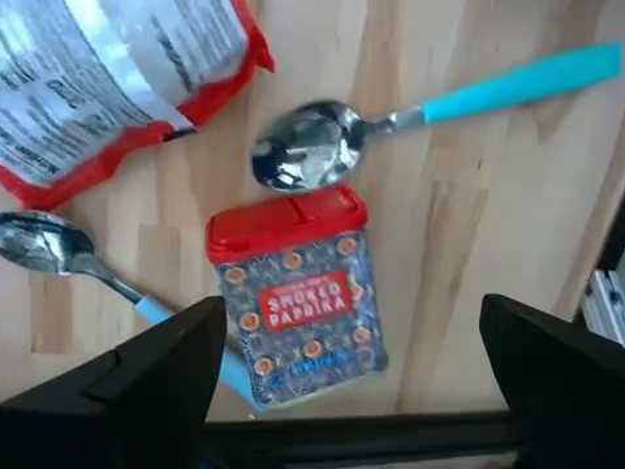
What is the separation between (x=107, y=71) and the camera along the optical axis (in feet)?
0.43

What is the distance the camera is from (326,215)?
0.17 m

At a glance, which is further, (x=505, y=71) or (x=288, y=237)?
(x=505, y=71)

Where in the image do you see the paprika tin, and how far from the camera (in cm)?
[300, 298], 16.7 cm

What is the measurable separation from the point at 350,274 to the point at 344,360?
3.9 centimetres

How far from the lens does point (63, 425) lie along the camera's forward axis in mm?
49

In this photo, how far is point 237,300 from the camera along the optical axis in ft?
0.54

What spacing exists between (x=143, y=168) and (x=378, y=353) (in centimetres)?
13.0

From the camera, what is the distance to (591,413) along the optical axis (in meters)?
0.07

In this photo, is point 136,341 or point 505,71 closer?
point 136,341

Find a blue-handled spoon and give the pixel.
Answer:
[418,111]

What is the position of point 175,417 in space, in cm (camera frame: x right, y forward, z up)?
(-2.5, 7.7, -3.4)

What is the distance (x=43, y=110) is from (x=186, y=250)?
84 mm

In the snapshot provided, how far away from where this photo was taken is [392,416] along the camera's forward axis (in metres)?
0.27

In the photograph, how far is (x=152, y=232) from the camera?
192 mm

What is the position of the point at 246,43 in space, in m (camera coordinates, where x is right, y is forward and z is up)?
(-0.023, 0.151, 0.068)

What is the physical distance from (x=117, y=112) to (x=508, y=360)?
140 mm

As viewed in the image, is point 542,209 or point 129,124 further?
point 542,209

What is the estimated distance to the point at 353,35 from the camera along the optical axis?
185 mm
